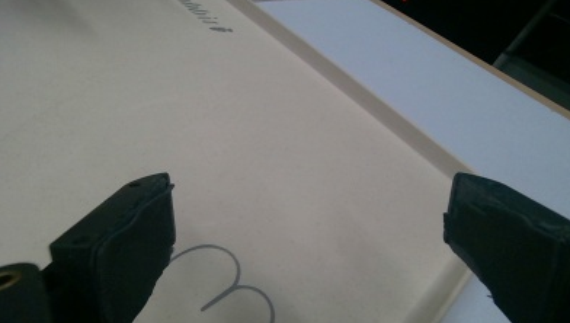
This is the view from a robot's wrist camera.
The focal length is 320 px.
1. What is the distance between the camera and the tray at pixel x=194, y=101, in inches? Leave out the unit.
7.8
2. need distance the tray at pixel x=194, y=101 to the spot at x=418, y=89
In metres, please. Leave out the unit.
0.212
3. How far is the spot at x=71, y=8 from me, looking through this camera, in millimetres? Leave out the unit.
234
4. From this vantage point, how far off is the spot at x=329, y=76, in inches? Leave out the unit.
10.2
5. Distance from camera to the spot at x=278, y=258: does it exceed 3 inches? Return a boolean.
True
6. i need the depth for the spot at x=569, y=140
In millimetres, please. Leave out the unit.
314
